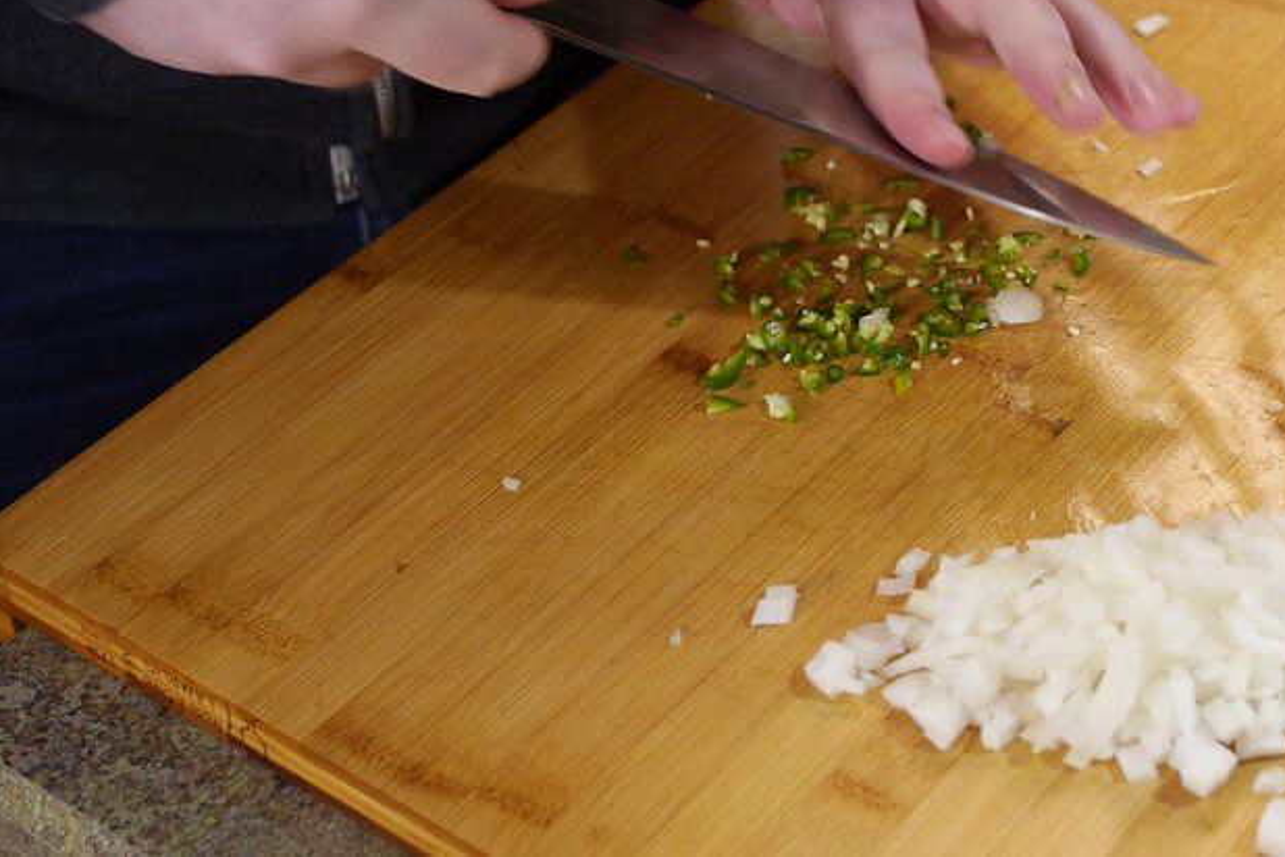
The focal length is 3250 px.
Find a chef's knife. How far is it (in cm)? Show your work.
Position in the image: (814, 102)
Edges: (527, 9), (1207, 258)
Apparent size = √((1207 - 527)² + (258 - 9)²) = 724 px
Actual size ≈ 20.0 cm
Distance = focal length · actual size / apparent size = 3250 · 20.0 / 724 = 89.8 cm
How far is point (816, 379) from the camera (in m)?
0.877
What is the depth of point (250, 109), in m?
0.946
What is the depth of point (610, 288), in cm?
91.6
